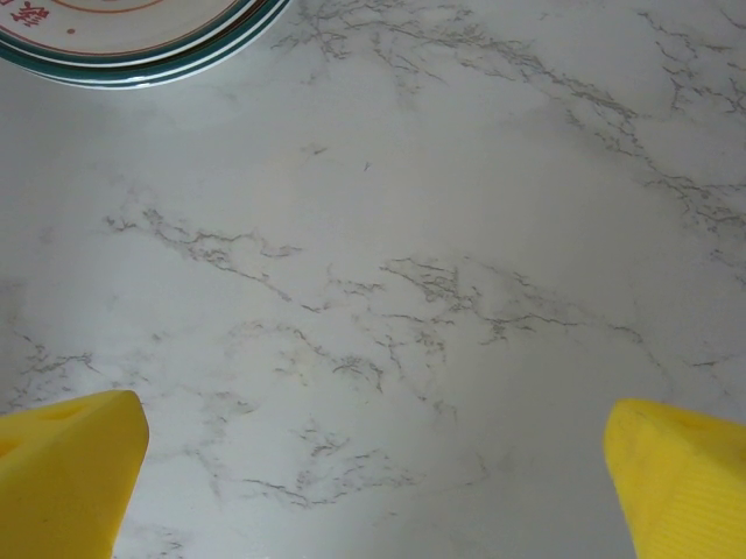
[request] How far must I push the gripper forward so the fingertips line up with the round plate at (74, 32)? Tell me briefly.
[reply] About 6.7 inches, forward only.
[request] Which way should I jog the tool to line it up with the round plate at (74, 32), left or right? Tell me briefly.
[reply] Hmm, left.
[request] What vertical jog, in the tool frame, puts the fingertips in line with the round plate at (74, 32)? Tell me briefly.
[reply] 2.7 inches up in the wrist view.
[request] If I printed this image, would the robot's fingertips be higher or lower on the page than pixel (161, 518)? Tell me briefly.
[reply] In the image, the robot's fingertips appear higher than pixel (161, 518).
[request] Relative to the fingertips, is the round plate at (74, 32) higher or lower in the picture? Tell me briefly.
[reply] The round plate at (74, 32) is higher in the picture.
